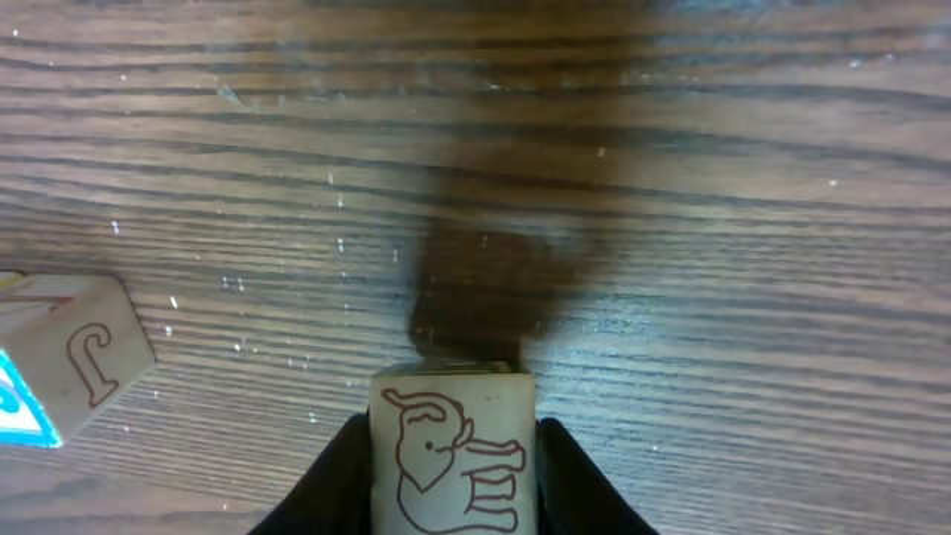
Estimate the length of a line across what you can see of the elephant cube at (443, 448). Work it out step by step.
Physical span ≈ 2.8 cm
Opposite edges: (373, 448), (535, 448)
Span in pixels = 535 − 373 = 162 px
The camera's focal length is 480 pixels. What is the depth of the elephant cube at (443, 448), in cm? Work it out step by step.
Depth = focal length × physical span ÷ span in pixels = 480 × 2.8 ÷ 162 = 8.3 cm
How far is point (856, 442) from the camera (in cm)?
10.9
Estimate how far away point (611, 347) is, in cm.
10.9
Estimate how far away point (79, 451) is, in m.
0.16
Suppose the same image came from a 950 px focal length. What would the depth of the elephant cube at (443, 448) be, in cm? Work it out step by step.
Depth = focal length × physical span ÷ span in pixels = 950 × 2.8 ÷ 162 = 16.4 cm
